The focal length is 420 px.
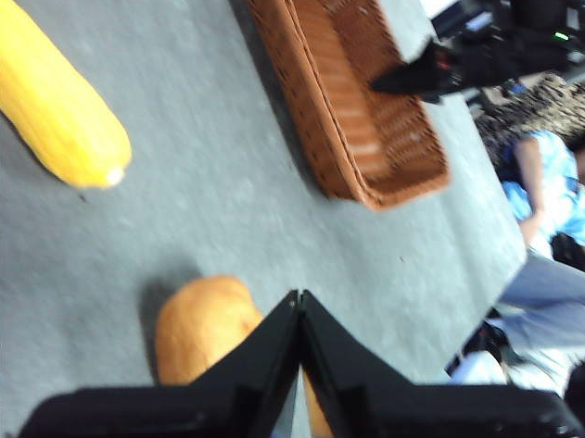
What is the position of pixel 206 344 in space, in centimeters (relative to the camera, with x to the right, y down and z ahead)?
(-4.4, 6.4, 21.5)

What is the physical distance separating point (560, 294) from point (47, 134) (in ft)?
4.048

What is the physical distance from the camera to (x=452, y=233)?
0.613 meters

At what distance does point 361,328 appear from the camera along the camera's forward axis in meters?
0.386

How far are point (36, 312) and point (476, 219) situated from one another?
2.168 ft

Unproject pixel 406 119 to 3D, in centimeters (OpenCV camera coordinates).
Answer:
(13.4, -11.7, 49.3)

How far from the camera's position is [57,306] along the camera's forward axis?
21.8 cm

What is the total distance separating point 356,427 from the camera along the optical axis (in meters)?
0.063

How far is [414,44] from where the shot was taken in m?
0.788

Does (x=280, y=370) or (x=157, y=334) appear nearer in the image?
(x=280, y=370)

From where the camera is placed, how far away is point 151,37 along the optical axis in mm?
327

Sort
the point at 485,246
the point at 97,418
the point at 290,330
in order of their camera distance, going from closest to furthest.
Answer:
the point at 97,418 → the point at 290,330 → the point at 485,246

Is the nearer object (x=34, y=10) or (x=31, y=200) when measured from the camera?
(x=31, y=200)

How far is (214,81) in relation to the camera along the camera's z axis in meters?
0.361

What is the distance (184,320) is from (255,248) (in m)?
0.114

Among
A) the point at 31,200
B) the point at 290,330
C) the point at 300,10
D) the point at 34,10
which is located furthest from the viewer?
the point at 300,10

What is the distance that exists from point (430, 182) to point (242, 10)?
262 millimetres

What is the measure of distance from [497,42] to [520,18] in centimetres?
2.3

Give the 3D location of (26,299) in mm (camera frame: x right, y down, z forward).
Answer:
(-130, 40, 209)

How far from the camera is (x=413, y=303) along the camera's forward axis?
0.466 m

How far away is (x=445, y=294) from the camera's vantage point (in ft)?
1.736

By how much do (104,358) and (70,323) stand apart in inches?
1.00

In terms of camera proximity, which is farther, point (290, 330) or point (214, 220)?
point (214, 220)
